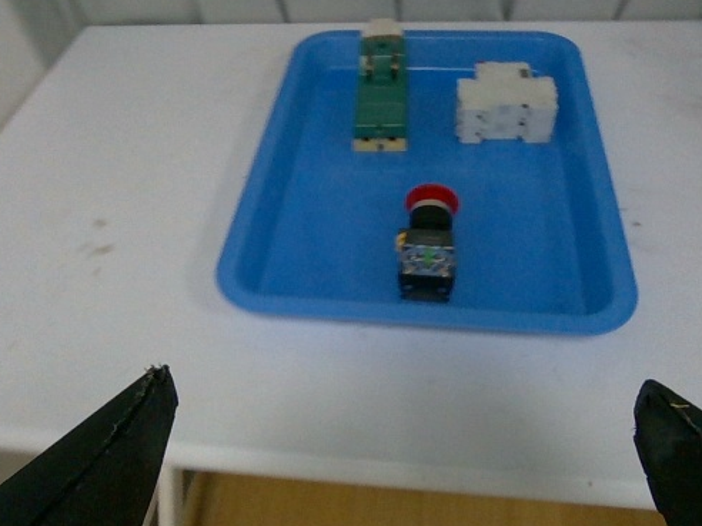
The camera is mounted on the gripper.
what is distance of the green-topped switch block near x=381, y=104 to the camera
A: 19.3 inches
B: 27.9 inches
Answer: A
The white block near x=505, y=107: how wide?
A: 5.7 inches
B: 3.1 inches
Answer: B
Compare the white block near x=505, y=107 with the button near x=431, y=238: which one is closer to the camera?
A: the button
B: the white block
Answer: A
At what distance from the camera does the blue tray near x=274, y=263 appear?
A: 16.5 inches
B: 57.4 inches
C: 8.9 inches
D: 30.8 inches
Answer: A
